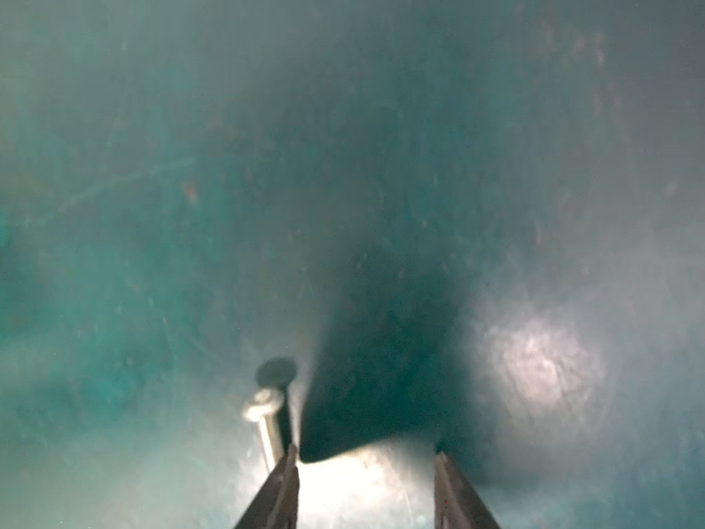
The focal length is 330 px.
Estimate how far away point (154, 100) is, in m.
0.087
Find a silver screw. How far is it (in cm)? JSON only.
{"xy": [265, 404], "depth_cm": 10.0}
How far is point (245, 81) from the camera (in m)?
0.083
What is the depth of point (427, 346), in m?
0.091
